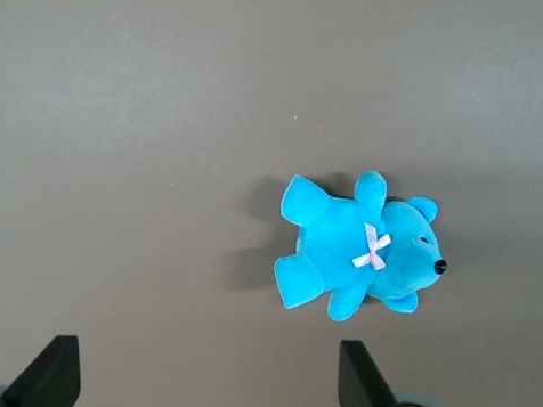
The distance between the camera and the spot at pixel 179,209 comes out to 21.3 inches.
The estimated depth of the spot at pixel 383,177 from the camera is 21.1 inches.
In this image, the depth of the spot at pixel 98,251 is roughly 21.5 inches.
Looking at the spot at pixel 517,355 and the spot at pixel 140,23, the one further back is the spot at pixel 517,355.
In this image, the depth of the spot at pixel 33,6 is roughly 19.3 inches.
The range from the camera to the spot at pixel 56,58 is 19.8 inches.
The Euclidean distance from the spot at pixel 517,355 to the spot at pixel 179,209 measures 18.2 inches.
